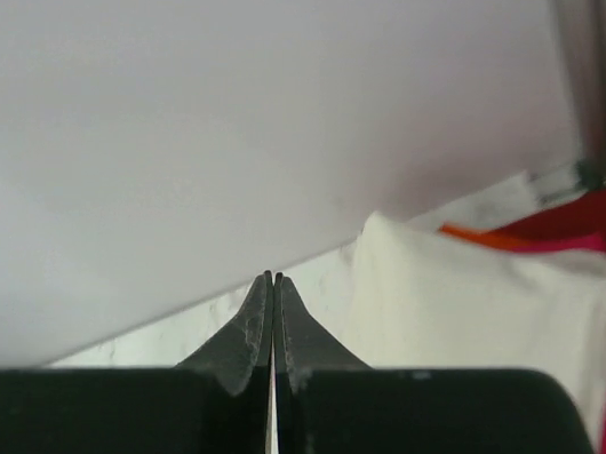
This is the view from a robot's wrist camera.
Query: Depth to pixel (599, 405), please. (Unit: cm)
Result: 25.5
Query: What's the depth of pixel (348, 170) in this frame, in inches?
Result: 15.5
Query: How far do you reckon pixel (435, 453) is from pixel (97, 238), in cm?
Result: 46.7
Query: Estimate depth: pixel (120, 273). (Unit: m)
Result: 0.518
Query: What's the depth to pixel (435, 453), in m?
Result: 0.030
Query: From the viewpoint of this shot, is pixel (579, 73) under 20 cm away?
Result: no
